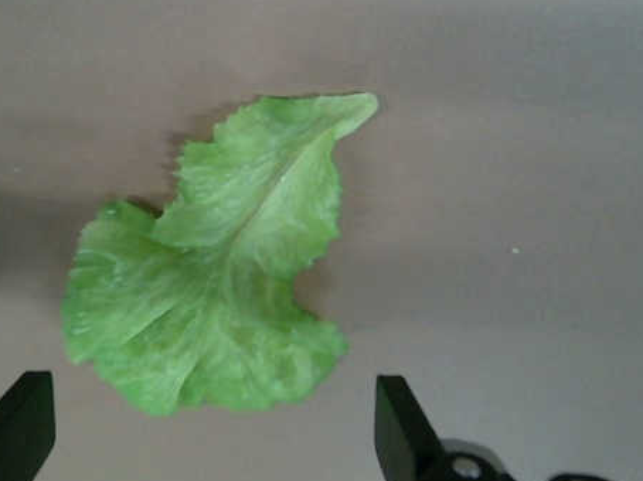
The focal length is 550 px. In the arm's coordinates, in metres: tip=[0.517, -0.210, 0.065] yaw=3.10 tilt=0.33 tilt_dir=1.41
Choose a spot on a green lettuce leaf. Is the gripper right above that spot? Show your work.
Green lettuce leaf: at (184, 316)
Going straight down, the gripper lands at: (230, 292)
Gap right in the picture: about -0.019 m
Gap up in the picture: about -0.020 m
Picture right, in the arm's axes = (cos(yaw), sin(yaw)) = (cos(3.10), sin(3.10)) = (-0.999, 0.042)
Picture up, in the arm's axes = (-sin(yaw), cos(yaw)) = (-0.042, -0.999)
Move = gap right * picture right + gap up * picture up = -0.019 * (-0.999, 0.042) + (-0.020) * (-0.042, -0.999) = (0.020, 0.019) m
New position = tip + move = (0.517, -0.210) + (0.020, 0.019) = (0.537, -0.191) m
Length of the move = sqrt(0.020^2 + 0.019^2) = 0.028 m
Lined up (within 0.02 m)? 0.028 >= 0.02, so no
